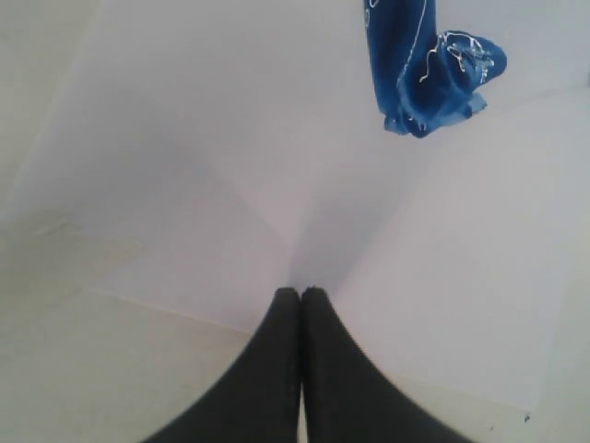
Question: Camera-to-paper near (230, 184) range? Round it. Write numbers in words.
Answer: twelve centimetres

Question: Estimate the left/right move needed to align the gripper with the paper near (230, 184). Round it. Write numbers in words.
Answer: two centimetres left

